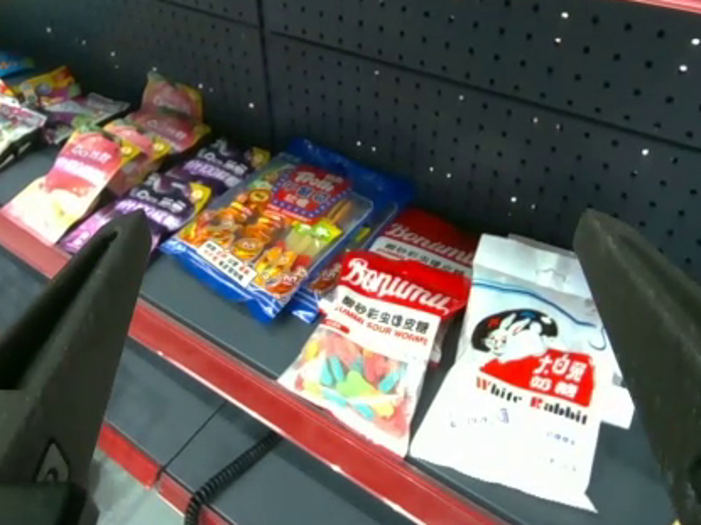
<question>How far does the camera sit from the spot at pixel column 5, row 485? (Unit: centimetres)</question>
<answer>approx. 6.3 centimetres</answer>
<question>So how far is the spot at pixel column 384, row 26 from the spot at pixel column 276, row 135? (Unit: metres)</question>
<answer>approx. 0.239 metres</answer>
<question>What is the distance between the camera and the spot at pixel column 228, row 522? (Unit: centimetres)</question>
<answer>approx. 80.5 centimetres</answer>
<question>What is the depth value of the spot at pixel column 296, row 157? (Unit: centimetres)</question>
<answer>approx. 68.2 centimetres</answer>
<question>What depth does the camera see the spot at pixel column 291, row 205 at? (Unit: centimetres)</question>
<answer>approx. 61.8 centimetres</answer>
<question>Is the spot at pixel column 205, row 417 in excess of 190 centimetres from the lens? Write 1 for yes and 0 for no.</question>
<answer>0</answer>
